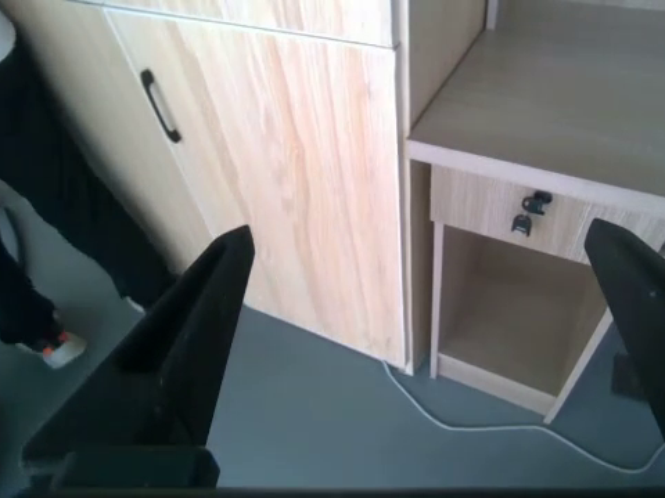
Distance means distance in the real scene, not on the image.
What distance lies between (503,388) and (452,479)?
8.68 inches

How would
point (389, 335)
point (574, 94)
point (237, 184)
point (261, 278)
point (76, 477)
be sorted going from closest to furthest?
1. point (76, 477)
2. point (574, 94)
3. point (237, 184)
4. point (389, 335)
5. point (261, 278)

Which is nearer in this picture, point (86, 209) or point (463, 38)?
point (463, 38)

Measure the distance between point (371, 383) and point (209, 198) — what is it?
22.08 inches

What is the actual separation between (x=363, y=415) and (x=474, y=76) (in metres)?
0.75

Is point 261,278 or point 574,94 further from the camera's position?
point 261,278

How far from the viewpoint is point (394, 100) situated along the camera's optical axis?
530mm

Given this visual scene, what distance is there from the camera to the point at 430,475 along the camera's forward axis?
94.1cm

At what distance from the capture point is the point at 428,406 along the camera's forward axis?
1025mm

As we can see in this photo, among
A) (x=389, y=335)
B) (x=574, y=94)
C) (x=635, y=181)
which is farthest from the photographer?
(x=389, y=335)

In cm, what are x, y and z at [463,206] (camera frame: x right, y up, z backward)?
(17.8, 5.6, -60.5)

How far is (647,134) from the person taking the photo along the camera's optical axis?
0.51 metres

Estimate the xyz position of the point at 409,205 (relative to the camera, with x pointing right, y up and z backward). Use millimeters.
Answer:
(113, 61, -653)

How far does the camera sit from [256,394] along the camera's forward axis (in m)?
1.10

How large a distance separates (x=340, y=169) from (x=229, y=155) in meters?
0.21

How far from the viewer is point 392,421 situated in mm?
1016

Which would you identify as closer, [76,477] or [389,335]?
[76,477]

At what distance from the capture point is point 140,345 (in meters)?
0.09

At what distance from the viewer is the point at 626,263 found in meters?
0.10

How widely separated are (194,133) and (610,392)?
102.1 cm

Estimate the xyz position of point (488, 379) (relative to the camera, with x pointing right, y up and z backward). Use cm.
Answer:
(34.2, -28.8, -96.3)

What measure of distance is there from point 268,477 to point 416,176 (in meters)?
0.73

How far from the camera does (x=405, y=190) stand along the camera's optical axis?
0.64m
